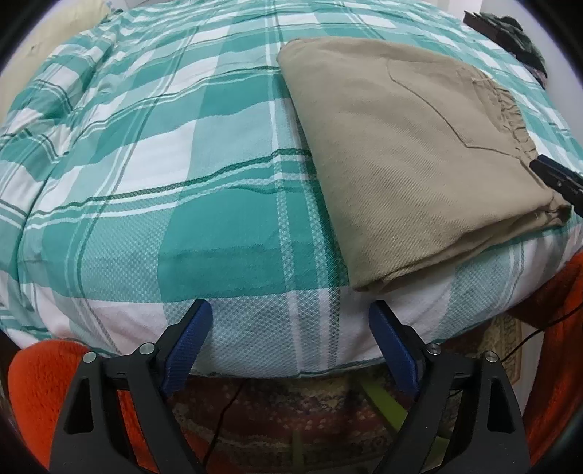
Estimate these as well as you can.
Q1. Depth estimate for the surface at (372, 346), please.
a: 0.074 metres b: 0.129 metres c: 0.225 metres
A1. b: 0.129 metres

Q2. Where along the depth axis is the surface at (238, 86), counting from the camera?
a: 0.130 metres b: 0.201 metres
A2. b: 0.201 metres

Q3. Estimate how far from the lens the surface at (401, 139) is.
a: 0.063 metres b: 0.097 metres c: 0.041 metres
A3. b: 0.097 metres

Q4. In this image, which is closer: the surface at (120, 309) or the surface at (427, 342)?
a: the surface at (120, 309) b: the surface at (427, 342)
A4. a: the surface at (120, 309)

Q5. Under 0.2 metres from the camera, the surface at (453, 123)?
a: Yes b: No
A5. a: Yes

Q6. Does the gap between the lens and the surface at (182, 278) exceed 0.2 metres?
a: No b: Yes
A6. a: No

